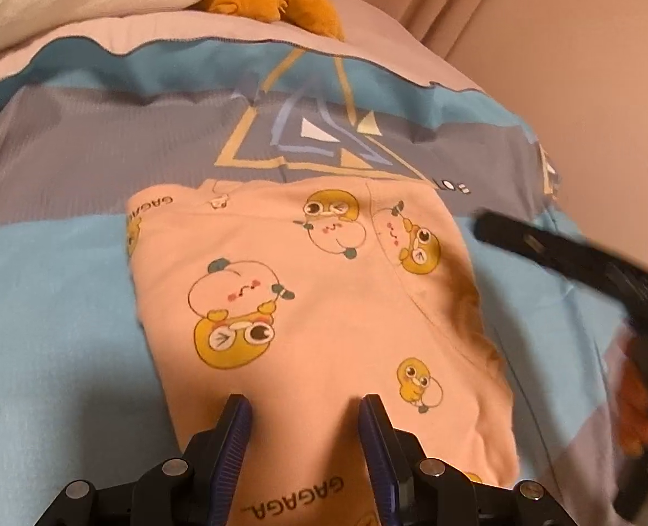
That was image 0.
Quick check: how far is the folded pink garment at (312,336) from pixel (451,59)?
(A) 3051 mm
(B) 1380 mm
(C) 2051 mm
(B)

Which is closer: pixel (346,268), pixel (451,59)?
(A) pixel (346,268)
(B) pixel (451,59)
(A)

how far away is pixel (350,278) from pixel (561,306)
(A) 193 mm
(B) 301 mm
(B)

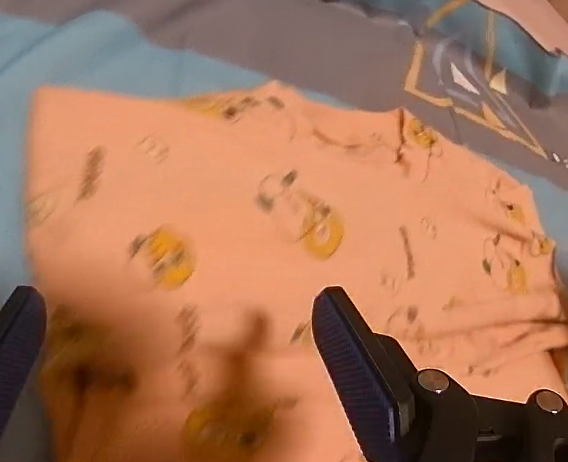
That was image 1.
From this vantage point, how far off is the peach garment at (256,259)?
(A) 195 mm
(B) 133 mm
(A)

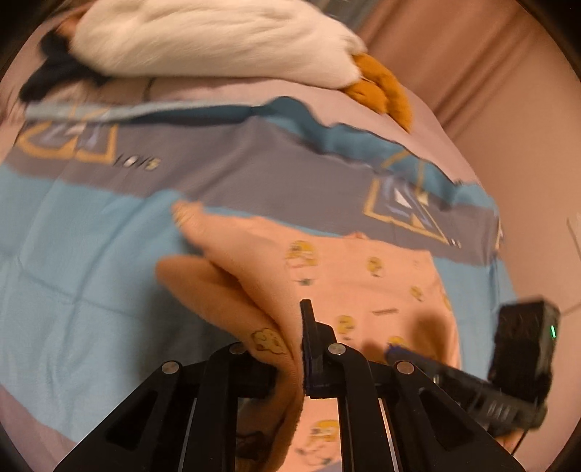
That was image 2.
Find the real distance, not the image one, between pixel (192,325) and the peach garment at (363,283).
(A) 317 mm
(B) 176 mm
(B)

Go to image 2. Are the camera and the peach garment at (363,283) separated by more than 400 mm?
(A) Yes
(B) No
(B)

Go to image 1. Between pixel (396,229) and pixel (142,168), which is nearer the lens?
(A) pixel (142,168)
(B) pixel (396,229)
(A)

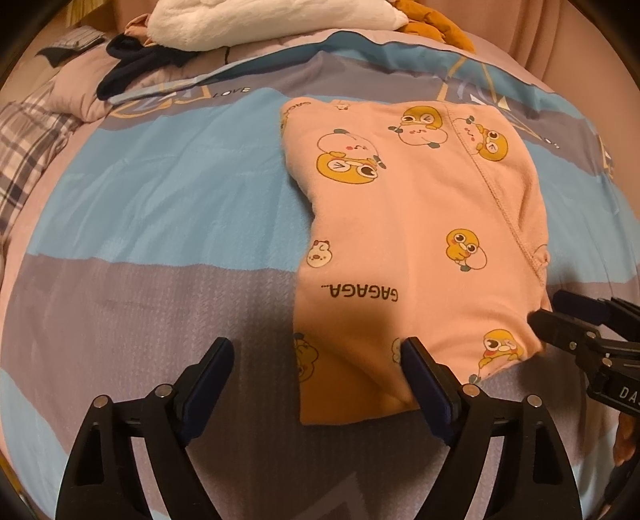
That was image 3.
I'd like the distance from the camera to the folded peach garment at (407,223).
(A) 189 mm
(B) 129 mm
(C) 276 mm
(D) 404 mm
(B)

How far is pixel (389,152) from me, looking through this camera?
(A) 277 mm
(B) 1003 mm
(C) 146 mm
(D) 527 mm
(C)

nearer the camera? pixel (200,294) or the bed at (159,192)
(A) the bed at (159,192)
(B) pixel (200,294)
(B)

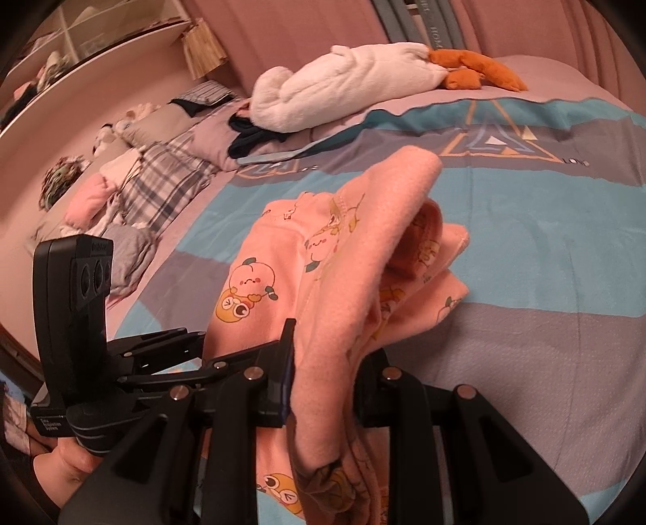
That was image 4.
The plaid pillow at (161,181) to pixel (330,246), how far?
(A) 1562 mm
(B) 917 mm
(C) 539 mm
(B)

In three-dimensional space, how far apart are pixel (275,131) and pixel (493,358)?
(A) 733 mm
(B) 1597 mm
(A)

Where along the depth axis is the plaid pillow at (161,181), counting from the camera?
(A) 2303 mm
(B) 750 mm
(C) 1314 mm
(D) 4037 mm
(B)

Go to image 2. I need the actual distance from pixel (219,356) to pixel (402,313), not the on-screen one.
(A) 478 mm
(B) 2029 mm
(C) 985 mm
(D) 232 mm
(D)

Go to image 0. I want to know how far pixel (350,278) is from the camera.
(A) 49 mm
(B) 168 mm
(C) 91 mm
(B)

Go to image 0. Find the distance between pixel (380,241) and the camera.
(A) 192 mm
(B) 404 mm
(A)

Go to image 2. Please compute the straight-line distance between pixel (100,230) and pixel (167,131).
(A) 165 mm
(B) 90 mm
(A)

